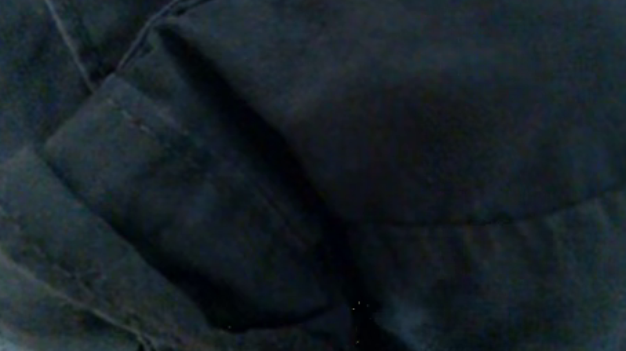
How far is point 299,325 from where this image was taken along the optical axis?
0.086 metres

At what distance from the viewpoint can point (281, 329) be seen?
0.085m

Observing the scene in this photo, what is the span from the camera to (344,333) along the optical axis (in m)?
0.088

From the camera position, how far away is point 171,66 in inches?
3.48

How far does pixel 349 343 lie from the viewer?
8.7 cm
